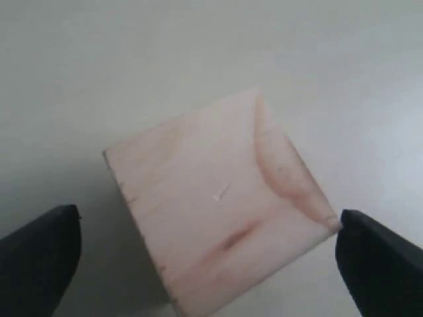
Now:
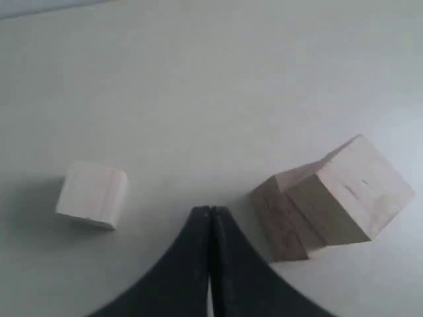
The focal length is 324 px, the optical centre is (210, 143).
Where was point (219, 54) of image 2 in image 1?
[244, 62]
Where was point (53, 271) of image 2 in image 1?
out of view
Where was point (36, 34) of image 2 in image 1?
out of view
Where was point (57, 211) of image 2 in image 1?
out of view
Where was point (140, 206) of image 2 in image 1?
out of view
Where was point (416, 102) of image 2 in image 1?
out of view
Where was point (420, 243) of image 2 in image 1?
out of view
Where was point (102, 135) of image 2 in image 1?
out of view
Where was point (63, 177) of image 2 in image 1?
out of view
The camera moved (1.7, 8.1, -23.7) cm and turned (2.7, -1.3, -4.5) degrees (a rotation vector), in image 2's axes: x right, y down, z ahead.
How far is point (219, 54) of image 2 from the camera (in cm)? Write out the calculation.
Same point in image 1: (244, 62)
Lens distortion: small
Corrected for the turn = (244, 62) rotated by (-2.7, 1.3, 4.5) degrees = (257, 81)
Parallax in x = 257 - 219 = 38 px
Pixels from centre = 257 - 210 = 47 px
Depth = (focal length * move right - pixels from centre * move ahead) / parallax = (324 * 1.7 - 47 * (-23.7)) / 38 = (550.8 - (-1113.9)) / 38 = 1664.7 / 38 = 43.8 cm
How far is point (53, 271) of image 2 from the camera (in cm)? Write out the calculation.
Same point in image 1: out of view, so can't triangulate
Depth by eye: about 31.1 cm
